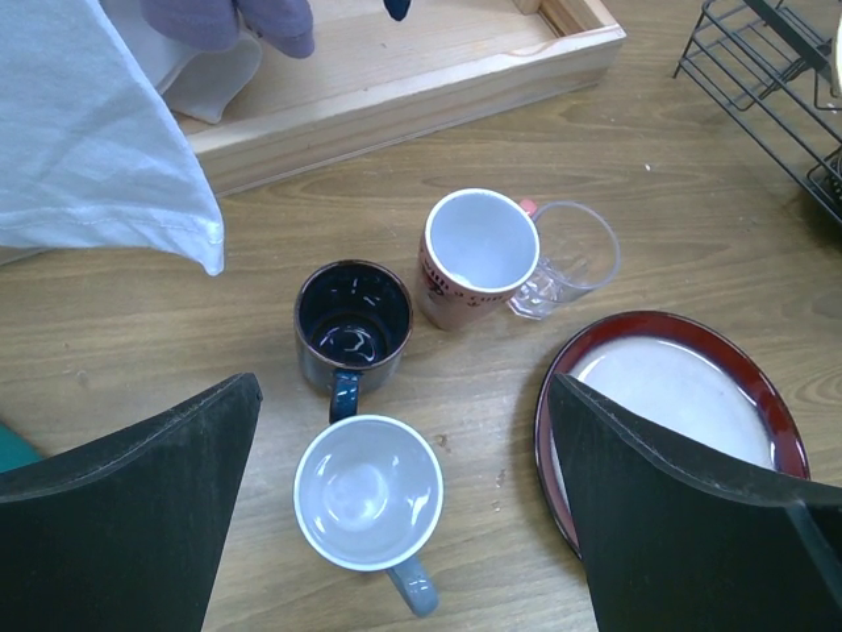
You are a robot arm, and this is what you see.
Copying the photo's arrangement of the dark blue mug at (x=351, y=303) and the pink mug at (x=478, y=253) onto a shelf, which side would the pink mug at (x=478, y=253) occupy, left or right? Answer: right
If you covered the right half of this photo with your hand, would most of the red-rimmed plate at (x=659, y=362) still be visible? Answer: no
If the pink mug at (x=478, y=253) started tipping sideways toward the dark blue mug at (x=351, y=303), which side of the pink mug at (x=478, y=253), left or right as the camera sees it, would need a brace? Answer: left
Which side of centre would the red-rimmed plate at (x=659, y=362) appear on in a copy of this photo wrongly mirrored left-to-right once, right or left? Answer: left
